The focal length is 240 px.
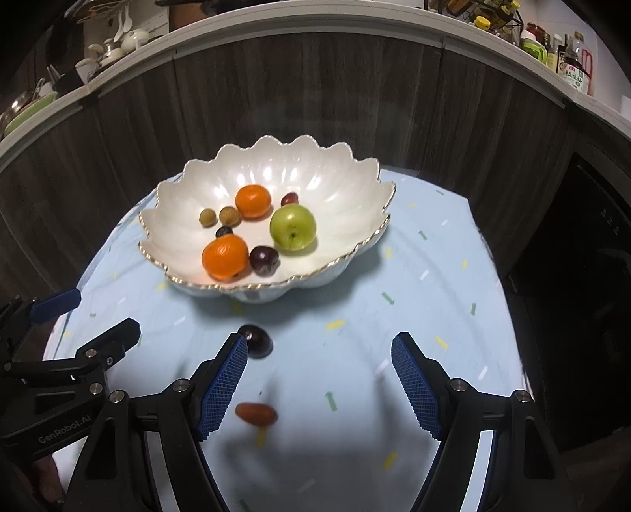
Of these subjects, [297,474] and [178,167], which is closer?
[297,474]

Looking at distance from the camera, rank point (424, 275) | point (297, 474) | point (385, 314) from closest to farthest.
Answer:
point (297, 474)
point (385, 314)
point (424, 275)

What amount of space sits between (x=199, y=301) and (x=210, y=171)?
0.200 m

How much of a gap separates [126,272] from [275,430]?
0.260 meters

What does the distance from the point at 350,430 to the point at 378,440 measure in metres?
0.022

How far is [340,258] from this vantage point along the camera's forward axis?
6.58 inches

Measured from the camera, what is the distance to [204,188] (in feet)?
1.000

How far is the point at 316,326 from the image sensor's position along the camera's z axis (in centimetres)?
21.0

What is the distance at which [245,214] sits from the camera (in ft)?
0.929

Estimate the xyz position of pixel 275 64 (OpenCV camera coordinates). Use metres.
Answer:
(-0.089, -0.425, 0.358)

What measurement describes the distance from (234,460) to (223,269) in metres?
0.165

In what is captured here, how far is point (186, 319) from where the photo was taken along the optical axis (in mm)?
209

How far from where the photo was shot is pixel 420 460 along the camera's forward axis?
0.420 feet

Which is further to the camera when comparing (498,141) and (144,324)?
(498,141)

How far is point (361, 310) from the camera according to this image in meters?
0.218

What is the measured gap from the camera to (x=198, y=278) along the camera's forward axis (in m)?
0.219

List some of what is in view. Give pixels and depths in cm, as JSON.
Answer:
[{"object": "bowl", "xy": [357, 247], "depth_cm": 18.8}, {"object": "dark plum", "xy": [258, 340], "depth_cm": 18.1}, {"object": "blue cloth", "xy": [414, 299], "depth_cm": 22.4}, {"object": "small reddish date", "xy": [256, 414], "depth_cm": 14.9}]

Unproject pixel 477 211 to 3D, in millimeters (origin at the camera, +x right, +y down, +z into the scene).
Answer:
(431, -164, 548)
